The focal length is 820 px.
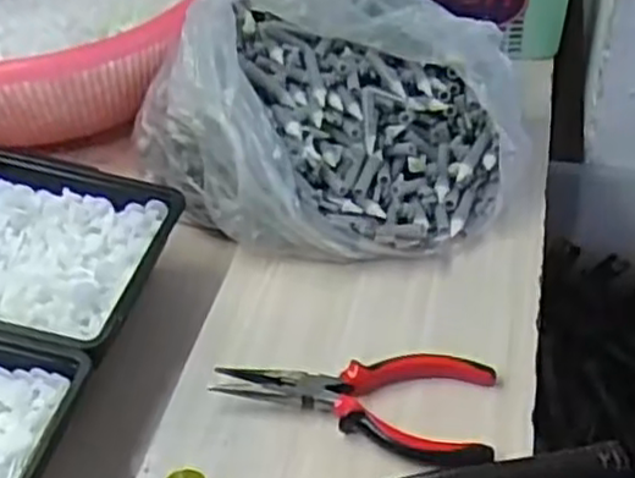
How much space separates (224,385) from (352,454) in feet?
0.278

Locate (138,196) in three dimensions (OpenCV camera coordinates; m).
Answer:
(-0.119, -0.029, 0.551)

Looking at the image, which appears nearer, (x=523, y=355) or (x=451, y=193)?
(x=523, y=355)

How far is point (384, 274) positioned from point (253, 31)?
22.5cm

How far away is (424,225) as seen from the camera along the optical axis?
0.551 meters

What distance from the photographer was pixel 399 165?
0.593 meters

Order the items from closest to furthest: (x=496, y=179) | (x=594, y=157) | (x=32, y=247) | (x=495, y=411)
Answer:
(x=495, y=411)
(x=32, y=247)
(x=496, y=179)
(x=594, y=157)

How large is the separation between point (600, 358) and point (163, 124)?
439 millimetres

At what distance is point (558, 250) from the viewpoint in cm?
75.4

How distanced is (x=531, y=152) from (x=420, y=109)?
0.090 m

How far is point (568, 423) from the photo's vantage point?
692 mm

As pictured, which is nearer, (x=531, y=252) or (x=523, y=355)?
(x=523, y=355)

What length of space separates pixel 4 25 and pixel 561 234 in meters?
0.509

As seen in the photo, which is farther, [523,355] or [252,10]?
[252,10]

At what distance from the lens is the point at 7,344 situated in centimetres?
45.2

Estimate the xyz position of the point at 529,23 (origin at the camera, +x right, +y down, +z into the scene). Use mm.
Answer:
(193, -196, 743)

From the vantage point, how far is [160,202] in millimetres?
549

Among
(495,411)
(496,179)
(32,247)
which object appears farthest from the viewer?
(496,179)

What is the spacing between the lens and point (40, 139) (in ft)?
2.223

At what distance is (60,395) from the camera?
17.17 inches

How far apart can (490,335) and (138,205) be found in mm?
244

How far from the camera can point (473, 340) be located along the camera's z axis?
50.1 cm

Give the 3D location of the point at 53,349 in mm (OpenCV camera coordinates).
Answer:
(-144, 60, 450)
